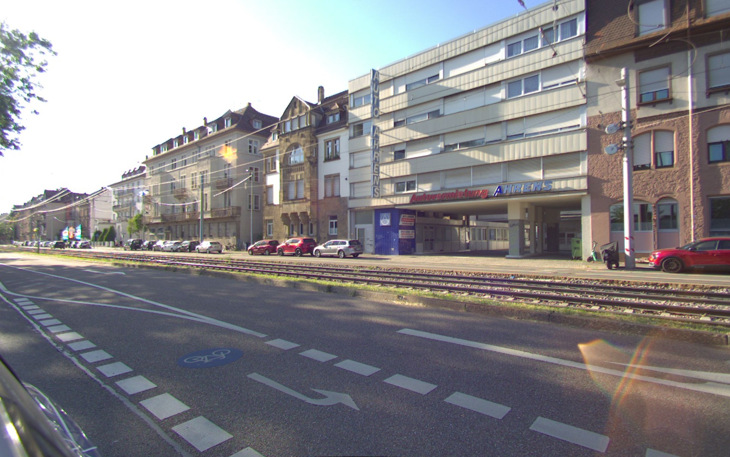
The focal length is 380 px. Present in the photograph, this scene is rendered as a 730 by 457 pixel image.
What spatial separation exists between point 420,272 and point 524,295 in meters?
6.89

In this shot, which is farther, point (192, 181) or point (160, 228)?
point (160, 228)

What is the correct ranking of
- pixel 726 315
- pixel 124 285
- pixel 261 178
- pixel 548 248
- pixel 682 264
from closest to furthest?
pixel 726 315, pixel 124 285, pixel 682 264, pixel 548 248, pixel 261 178

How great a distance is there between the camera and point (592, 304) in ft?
29.0

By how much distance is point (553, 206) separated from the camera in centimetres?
3019

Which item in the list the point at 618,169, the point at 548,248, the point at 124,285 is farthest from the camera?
the point at 548,248

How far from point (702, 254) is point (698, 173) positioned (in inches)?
235

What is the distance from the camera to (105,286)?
1130 centimetres

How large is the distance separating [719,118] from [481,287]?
1718cm

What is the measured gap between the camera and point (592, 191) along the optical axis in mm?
22454

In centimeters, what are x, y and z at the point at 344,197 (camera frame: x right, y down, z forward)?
(-144, -274, 3610)

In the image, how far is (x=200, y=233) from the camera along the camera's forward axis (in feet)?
158

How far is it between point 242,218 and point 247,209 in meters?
1.35

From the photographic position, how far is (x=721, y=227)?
1893 centimetres

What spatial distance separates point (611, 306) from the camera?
8.53m

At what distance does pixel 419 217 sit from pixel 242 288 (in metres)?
30.4

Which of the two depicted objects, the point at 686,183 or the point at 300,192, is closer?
the point at 686,183

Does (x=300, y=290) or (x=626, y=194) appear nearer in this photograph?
(x=300, y=290)

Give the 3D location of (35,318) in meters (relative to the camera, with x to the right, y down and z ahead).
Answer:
(-5.93, 1.61, 6.93)

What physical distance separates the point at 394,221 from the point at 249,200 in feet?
85.0

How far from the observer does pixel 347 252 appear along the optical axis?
29.6 metres

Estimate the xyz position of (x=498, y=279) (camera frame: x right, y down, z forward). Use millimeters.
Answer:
(4953, 1815, 13479)

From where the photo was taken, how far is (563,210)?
114 feet
